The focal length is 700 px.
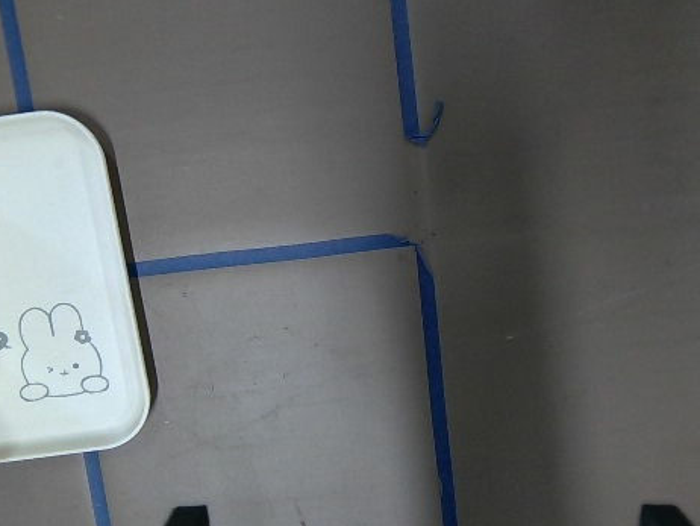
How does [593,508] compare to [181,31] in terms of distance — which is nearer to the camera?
[181,31]

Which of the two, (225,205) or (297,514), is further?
(297,514)

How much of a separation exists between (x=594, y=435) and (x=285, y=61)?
0.326 m

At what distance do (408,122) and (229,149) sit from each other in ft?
0.379

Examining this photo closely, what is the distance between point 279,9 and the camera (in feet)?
1.439

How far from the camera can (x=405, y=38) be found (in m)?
0.440

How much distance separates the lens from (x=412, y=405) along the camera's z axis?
47.9cm

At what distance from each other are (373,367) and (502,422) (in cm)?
9.7

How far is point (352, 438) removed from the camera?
0.484m

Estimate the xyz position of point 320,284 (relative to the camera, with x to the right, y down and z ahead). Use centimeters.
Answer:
(-1.9, 1.4, 46.7)

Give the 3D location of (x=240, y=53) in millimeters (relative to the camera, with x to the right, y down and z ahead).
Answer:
(-69, -131, 443)

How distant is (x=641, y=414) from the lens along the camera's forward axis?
47.7 centimetres

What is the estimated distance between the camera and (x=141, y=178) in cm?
45.7

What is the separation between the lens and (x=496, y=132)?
17.65 inches

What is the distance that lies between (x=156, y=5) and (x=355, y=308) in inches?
8.96

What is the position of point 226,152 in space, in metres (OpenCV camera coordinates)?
(-0.079, -0.071, 0.454)

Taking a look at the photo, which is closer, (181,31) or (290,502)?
(181,31)

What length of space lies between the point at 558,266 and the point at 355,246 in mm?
135

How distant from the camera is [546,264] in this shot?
462 millimetres

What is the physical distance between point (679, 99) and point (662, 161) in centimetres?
4.0

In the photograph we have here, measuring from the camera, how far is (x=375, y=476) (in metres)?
0.488
